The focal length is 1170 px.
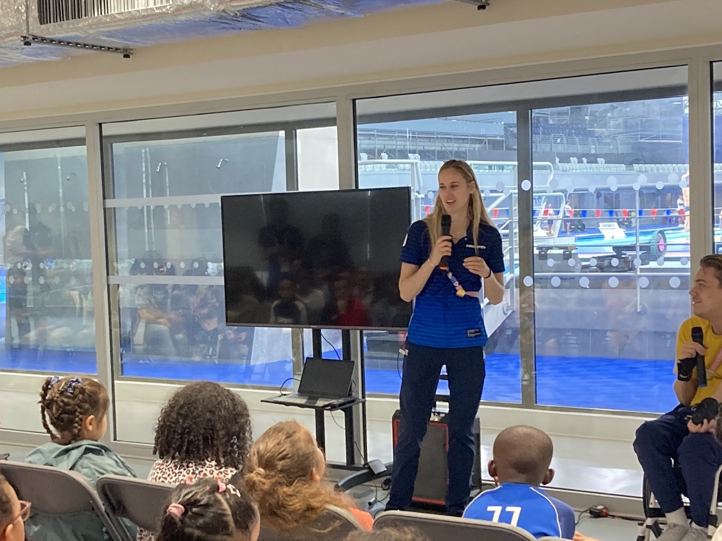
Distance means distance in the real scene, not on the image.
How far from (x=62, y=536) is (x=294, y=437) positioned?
1.13m

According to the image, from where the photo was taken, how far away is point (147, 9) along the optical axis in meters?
5.32

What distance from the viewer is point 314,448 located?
3.13 metres

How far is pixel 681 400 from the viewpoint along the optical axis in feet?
16.2

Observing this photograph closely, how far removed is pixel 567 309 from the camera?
6171 mm

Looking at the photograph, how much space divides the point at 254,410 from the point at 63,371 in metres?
1.78

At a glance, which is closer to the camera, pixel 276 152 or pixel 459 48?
pixel 459 48

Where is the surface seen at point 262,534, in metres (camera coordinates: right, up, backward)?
(-0.26, -0.71, -3.11)

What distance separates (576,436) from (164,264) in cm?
301

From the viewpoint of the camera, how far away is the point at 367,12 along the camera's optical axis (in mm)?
5166

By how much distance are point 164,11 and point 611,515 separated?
3264mm

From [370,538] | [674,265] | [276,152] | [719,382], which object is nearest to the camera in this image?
[370,538]

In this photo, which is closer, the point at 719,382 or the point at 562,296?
the point at 719,382

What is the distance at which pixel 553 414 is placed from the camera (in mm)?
6243

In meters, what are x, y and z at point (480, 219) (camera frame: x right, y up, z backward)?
(0.57, 0.24, -5.66)

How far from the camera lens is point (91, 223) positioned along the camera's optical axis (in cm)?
801

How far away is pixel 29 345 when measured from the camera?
27.9ft

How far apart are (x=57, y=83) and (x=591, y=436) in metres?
3.69

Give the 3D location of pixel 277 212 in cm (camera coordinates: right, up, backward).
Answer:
(-47, 33, -663)

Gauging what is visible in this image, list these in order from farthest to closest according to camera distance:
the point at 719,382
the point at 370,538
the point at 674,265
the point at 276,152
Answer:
the point at 276,152, the point at 674,265, the point at 719,382, the point at 370,538

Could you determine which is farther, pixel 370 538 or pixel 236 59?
pixel 236 59

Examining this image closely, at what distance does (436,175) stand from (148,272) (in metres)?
2.29

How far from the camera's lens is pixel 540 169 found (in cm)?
619
